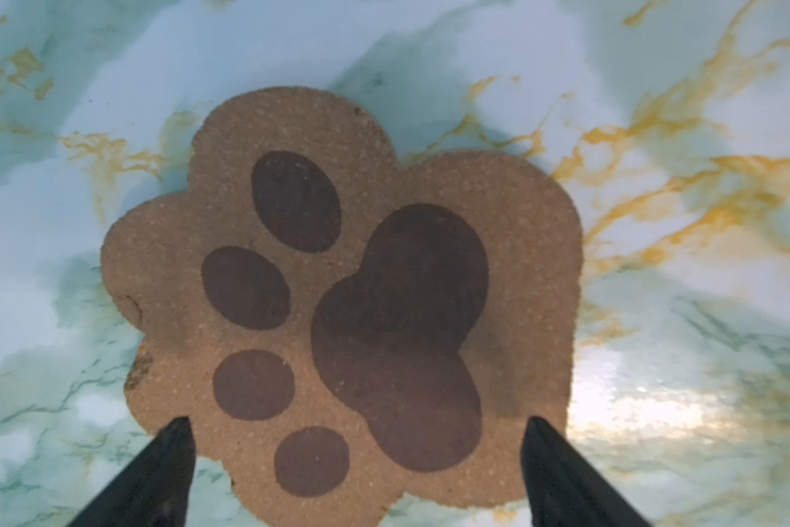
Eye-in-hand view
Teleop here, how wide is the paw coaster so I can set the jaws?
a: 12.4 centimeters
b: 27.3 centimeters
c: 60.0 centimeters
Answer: a: 12.4 centimeters
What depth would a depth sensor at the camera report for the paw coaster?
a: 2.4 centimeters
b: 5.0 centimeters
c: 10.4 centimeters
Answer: c: 10.4 centimeters
